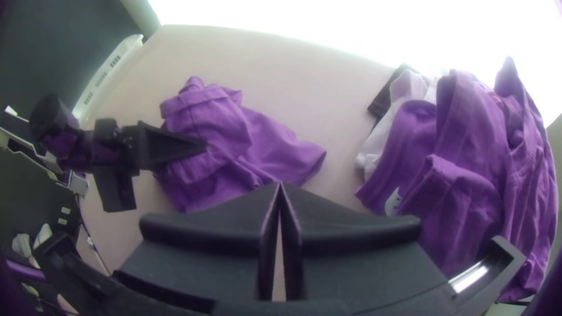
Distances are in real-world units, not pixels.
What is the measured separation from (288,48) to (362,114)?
0.778 ft

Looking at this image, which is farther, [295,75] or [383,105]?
[295,75]

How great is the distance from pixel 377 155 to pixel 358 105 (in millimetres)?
119

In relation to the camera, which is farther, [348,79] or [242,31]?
[242,31]

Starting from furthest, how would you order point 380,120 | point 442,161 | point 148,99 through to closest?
point 148,99 → point 380,120 → point 442,161

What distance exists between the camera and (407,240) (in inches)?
1.44

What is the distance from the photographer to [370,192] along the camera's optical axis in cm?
18.7

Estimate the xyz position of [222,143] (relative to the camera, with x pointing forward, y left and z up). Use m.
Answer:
(0.243, 0.073, -0.011)

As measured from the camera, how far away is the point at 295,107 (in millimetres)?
369

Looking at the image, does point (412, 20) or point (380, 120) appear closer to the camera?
point (380, 120)

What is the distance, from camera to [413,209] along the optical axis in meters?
0.110

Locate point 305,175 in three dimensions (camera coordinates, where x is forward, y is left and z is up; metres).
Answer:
(0.288, -0.034, -0.061)

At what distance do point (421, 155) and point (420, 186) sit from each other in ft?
0.193

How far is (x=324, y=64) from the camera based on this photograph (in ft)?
1.333

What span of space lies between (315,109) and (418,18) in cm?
33.9

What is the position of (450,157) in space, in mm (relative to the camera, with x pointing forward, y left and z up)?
(108, -123, -17)

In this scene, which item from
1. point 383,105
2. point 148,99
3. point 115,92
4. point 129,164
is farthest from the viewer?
point 115,92

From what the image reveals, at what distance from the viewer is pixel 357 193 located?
0.201 m

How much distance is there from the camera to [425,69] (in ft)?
1.175

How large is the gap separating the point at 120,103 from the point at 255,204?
0.689 m

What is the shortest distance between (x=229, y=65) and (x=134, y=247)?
1.557 feet

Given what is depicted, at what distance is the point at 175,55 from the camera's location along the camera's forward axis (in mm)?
535

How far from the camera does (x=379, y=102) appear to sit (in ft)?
1.110
